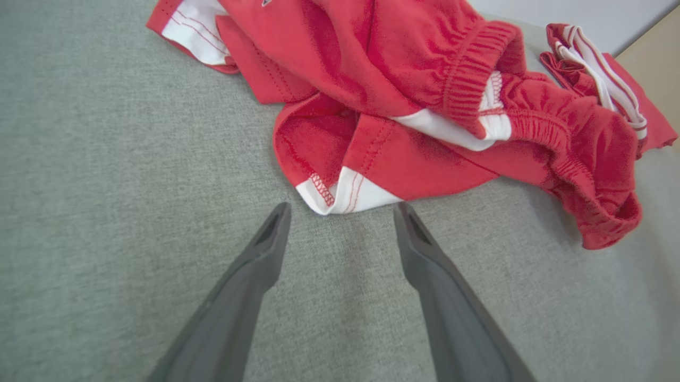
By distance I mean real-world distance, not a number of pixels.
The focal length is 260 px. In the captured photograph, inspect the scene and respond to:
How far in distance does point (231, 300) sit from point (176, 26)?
0.144 m

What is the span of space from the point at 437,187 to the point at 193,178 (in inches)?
4.55

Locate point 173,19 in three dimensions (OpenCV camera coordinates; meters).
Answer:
(-0.085, -0.086, 0.132)

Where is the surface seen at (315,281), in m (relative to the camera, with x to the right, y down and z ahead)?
(-0.009, 0.041, 0.106)

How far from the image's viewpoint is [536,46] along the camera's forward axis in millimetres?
343

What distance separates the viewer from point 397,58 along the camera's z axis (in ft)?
0.369

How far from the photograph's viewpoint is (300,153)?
0.412 ft

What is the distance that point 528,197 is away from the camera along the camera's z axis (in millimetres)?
172

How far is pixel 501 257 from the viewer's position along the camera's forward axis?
143mm

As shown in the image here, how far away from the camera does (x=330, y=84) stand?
0.118 m

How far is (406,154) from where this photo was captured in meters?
0.125

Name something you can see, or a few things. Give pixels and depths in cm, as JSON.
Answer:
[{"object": "garment", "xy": [403, 105], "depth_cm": 11.5}]

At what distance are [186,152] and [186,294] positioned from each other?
0.060m

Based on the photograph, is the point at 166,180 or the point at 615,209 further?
the point at 615,209

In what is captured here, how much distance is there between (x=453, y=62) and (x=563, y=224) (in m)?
0.151

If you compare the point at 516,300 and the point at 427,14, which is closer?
the point at 427,14

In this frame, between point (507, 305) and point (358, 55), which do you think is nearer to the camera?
point (358, 55)

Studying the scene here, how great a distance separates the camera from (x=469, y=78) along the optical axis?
102 millimetres
